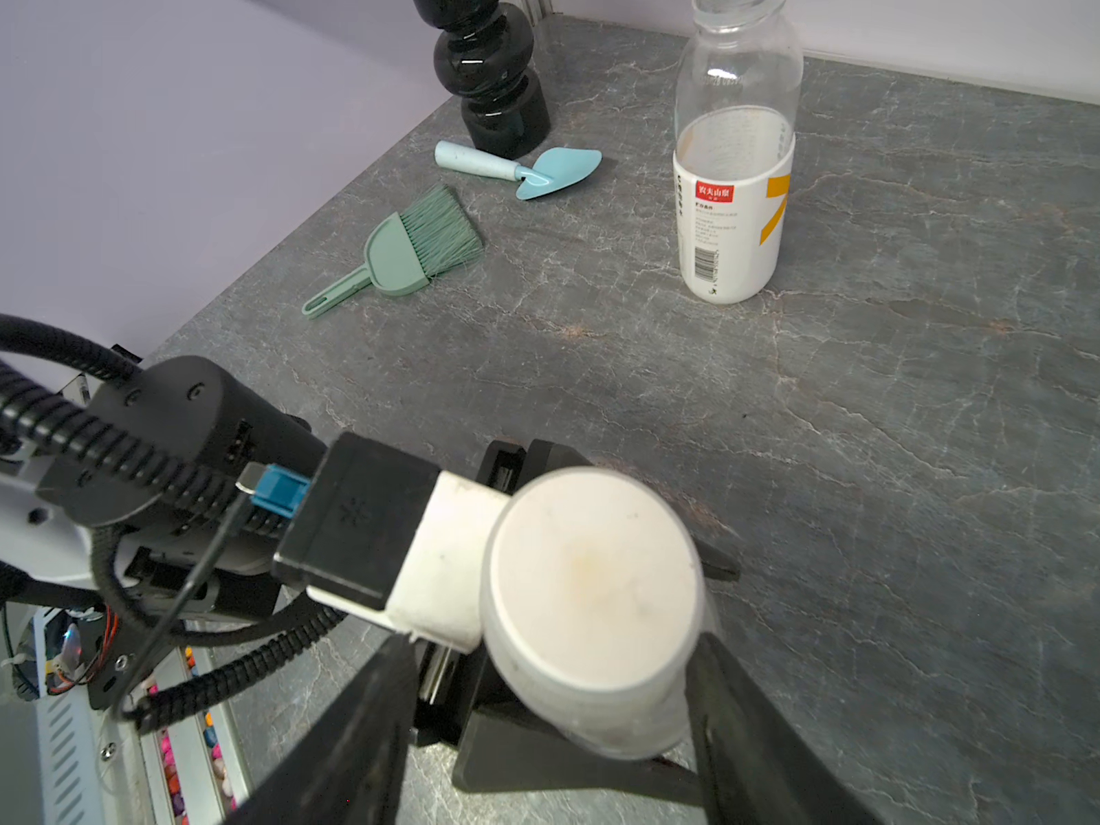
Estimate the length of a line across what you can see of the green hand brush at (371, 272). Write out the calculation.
True span ≈ 19.5 cm
Opposite edges: (303, 313), (466, 215)
Apparent span = √((466 − 303)² + (313 − 215)²) = 190 px
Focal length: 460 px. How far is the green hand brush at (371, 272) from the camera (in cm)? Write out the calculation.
Depth = focal length × true span ÷ apparent span = 460 × 19.5 ÷ 190 = 47.2 cm
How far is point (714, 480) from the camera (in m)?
0.285
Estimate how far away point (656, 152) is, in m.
0.449
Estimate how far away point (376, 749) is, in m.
0.076
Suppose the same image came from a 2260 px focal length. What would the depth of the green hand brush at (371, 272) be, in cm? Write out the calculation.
Depth = focal length × true span ÷ apparent span = 2260 × 19.5 ÷ 190 = 231.9 cm
